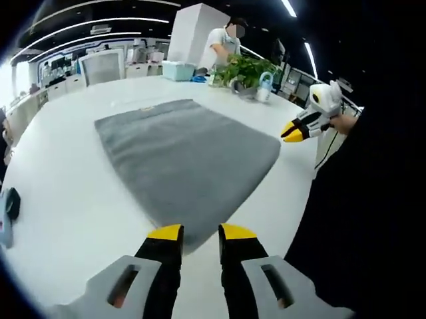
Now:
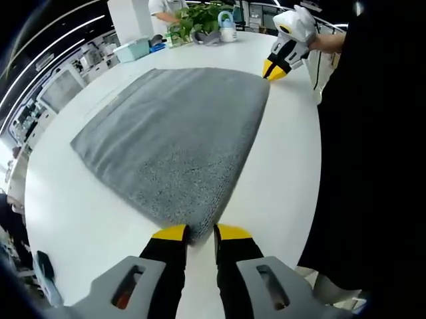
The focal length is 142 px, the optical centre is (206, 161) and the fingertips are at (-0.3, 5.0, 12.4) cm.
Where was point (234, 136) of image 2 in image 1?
[237, 186]
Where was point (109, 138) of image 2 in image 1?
[135, 139]
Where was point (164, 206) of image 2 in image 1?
[167, 215]
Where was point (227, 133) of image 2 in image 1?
[233, 181]
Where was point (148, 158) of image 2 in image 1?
[166, 173]
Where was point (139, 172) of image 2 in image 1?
[154, 180]
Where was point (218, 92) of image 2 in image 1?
[237, 146]
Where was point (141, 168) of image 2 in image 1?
[156, 178]
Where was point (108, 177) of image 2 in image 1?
[124, 170]
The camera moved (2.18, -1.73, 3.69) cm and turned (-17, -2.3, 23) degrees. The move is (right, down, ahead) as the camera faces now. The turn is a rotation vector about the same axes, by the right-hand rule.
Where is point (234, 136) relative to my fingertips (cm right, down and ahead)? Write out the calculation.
Match in image 1: (237, 186)
Lens distortion: small
Corrected for the turn = (237, 186) rotated by (17, 2.3, -23) degrees = (242, 129)
Disparity in x = 242 - 234 = 8 px, too small to triangulate
Estimated depth ~ 17.5 cm
Right of the camera ~ 3.6 cm
Down from the camera ~ -3.1 cm
From the fingertips = (right, down, depth) - fingertips = (3.6, -3.1, 17.5) - (-0.3, 5.0, 12.4) = (3.9, -8.1, 5.1) cm
Between the fingers? no
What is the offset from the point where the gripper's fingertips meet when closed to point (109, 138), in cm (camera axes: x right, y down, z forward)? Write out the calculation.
Match in image 1: (135, 139)
Lens distortion: too large to triangulate
Estimated depth ~ 20.4 cm
Right of the camera ~ -17.0 cm
Down from the camera ~ -4.0 cm
From the fingertips = (right, down, depth) - fingertips = (-17.0, -4.0, 20.4) - (-0.3, 5.0, 12.4) = (-16.7, -9.0, 8.0) cm
Between the fingers? no
